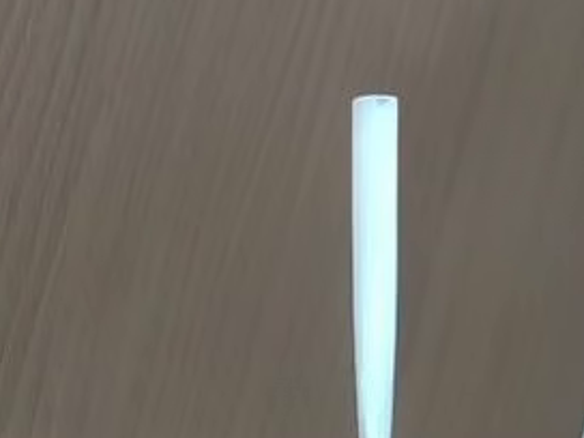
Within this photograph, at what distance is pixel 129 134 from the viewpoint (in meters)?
0.323

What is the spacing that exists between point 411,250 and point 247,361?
0.400 ft

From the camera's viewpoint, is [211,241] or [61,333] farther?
[211,241]

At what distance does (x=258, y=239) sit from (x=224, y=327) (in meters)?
0.042

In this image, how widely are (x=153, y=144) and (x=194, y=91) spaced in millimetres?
28

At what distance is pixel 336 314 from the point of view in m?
0.430

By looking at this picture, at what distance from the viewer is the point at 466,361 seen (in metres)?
0.528

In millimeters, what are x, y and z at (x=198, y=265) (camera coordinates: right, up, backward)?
(-39, -20, -359)

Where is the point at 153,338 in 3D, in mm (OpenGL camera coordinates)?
(-57, -49, -347)

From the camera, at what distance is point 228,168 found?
1.188ft

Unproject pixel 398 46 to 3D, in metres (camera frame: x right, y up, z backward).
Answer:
(0.052, 0.083, -0.424)

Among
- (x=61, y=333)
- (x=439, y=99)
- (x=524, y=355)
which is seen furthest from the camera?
(x=524, y=355)

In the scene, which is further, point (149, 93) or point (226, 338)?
point (226, 338)

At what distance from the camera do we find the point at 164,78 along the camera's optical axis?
1.083 feet

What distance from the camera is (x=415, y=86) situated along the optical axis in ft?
1.443

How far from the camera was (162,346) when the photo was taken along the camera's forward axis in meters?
0.351

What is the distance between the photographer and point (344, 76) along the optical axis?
0.402 m

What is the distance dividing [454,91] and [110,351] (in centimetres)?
23.9

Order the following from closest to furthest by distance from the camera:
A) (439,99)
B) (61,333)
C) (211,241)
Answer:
1. (61,333)
2. (211,241)
3. (439,99)

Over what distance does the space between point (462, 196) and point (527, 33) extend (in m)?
0.102

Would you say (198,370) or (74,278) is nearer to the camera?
(74,278)

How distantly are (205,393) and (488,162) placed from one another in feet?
0.750

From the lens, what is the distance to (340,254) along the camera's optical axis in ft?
1.388
